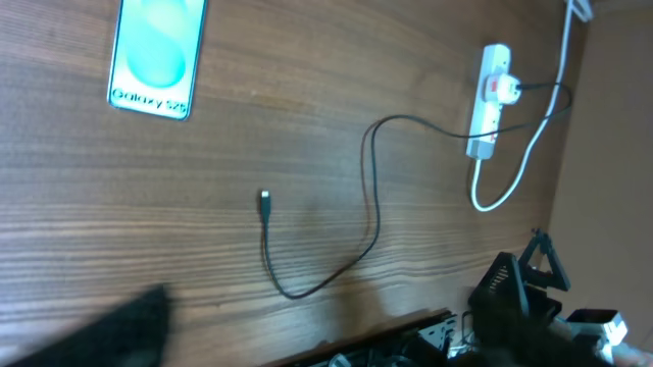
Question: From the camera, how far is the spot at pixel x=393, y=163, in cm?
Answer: That's 51.4 cm.

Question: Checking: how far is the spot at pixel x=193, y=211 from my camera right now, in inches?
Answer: 14.1 in, roughly.

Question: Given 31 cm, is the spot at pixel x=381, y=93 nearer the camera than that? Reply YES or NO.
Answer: NO

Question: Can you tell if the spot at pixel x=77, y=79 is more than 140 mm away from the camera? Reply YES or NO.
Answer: YES

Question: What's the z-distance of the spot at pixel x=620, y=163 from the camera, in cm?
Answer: That's 75.9 cm.

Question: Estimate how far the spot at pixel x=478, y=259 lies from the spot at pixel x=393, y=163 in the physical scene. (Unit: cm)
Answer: They're about 34.2 cm apart.

